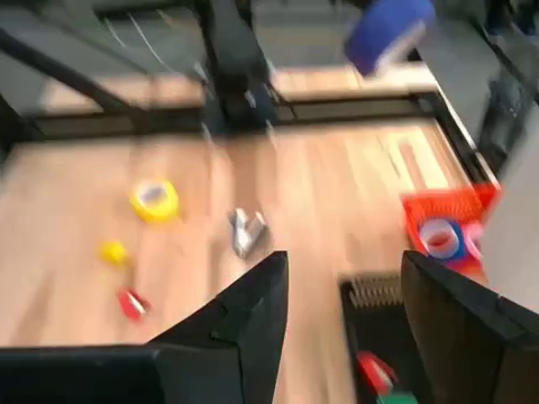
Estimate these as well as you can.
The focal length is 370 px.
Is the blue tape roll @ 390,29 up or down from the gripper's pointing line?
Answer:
Up
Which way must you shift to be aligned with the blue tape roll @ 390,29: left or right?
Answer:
Right
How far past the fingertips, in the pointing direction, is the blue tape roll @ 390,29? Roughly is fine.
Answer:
18 centimeters
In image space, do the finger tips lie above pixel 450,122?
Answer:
No
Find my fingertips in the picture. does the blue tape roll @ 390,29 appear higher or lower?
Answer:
Higher
